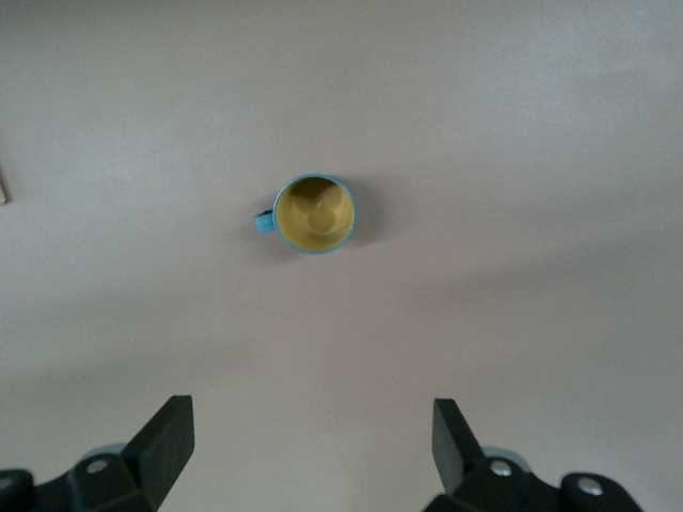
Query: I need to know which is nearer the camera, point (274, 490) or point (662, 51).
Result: point (662, 51)
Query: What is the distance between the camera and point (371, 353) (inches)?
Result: 21.5
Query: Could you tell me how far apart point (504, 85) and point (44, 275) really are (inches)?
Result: 24.2
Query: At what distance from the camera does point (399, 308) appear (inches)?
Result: 21.0
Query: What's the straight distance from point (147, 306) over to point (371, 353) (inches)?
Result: 11.8
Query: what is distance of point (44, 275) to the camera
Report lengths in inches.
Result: 20.7
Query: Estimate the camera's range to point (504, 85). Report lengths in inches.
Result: 18.7
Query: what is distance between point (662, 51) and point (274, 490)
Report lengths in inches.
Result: 29.4
